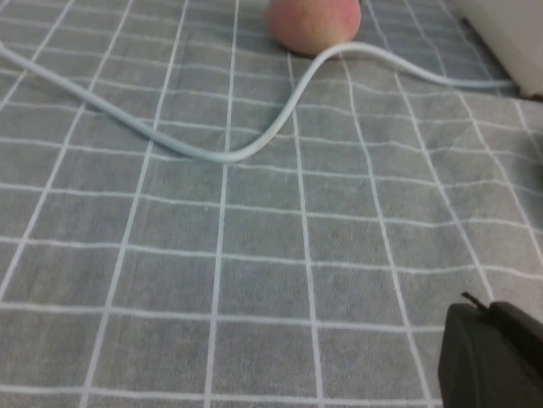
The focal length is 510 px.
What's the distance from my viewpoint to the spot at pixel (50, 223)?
24.7 cm
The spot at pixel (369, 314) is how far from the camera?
23.9 cm
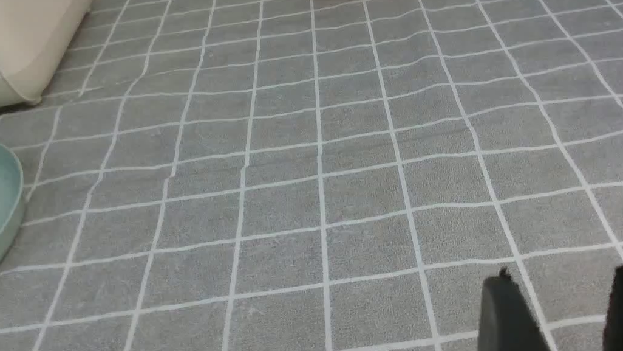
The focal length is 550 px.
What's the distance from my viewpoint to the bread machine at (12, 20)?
40.9 cm
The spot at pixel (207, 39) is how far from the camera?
49.5 cm
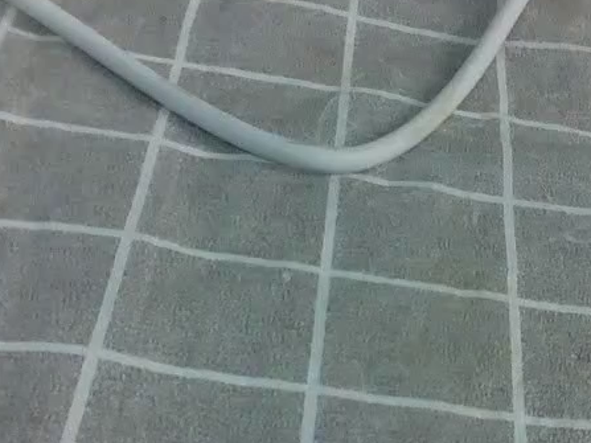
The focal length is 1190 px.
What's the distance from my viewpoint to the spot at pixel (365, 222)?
29.4 cm
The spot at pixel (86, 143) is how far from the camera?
29.9 cm
